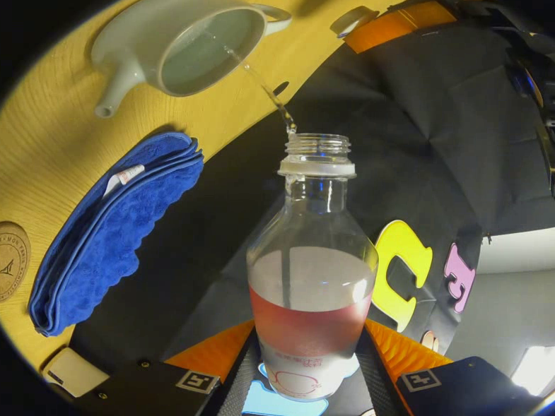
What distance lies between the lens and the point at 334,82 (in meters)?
0.489

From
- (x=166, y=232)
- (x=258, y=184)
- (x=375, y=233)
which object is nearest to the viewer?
(x=166, y=232)

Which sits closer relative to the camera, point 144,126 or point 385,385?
point 385,385

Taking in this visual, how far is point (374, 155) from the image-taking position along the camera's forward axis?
0.537m

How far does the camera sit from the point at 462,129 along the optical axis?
50.5 cm

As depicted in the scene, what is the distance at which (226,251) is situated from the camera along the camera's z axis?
403 millimetres

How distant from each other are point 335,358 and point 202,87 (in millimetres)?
168

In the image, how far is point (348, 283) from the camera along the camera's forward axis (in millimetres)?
73

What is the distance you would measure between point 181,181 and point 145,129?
10.8 centimetres

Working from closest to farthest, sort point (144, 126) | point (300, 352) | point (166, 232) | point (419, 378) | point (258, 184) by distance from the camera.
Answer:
point (419, 378) < point (300, 352) < point (144, 126) < point (166, 232) < point (258, 184)

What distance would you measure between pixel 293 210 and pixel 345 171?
1.06 inches

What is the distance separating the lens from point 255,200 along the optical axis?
0.456 metres

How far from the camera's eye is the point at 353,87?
19.43 inches

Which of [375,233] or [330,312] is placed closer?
[330,312]

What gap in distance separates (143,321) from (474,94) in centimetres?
107.0

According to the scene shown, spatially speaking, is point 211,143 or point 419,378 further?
point 211,143

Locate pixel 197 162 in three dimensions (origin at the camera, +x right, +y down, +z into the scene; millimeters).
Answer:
(-98, -64, 259)

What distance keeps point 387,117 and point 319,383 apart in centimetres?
64.2

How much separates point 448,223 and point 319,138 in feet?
2.706

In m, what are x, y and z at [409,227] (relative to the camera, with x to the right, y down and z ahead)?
(0.386, 0.062, 0.585)

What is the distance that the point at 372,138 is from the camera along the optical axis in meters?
0.526

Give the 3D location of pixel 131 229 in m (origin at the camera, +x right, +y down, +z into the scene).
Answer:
(-0.184, 0.025, 0.241)

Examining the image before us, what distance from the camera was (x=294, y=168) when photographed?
0.280ft
